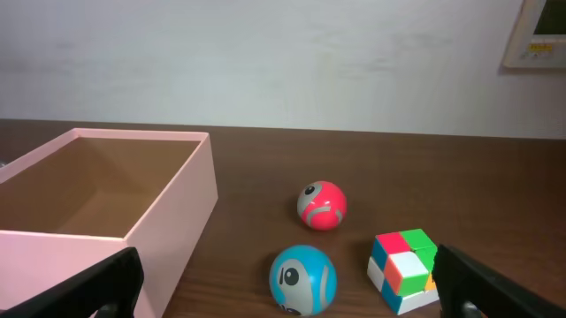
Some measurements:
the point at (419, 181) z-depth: 17.7 inches
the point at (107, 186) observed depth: 16.4 inches
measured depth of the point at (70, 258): 8.4 inches
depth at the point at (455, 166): 19.3 inches
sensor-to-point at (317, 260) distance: 9.6 inches
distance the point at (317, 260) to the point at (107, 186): 13.2 inches
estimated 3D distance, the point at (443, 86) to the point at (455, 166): 6.9 inches
